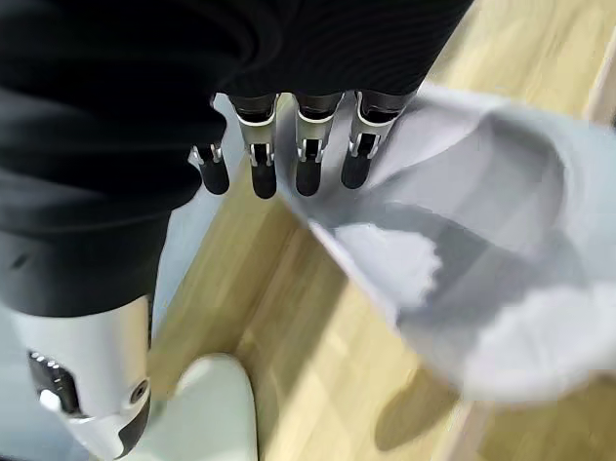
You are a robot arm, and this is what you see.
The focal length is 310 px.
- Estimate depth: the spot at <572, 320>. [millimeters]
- roughly 105 millimeters
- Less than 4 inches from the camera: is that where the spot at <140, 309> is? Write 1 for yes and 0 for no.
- 1
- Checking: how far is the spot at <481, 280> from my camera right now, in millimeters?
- roughly 134 millimeters
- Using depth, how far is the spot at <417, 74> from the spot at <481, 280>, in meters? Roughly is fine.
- roughly 0.09 meters
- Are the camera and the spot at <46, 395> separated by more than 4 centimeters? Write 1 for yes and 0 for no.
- 1
